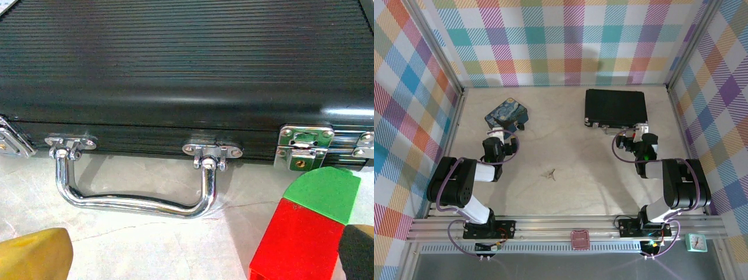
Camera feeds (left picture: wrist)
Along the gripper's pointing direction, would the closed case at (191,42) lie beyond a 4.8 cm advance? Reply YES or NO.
YES
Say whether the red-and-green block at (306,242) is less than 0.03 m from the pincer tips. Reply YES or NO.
NO
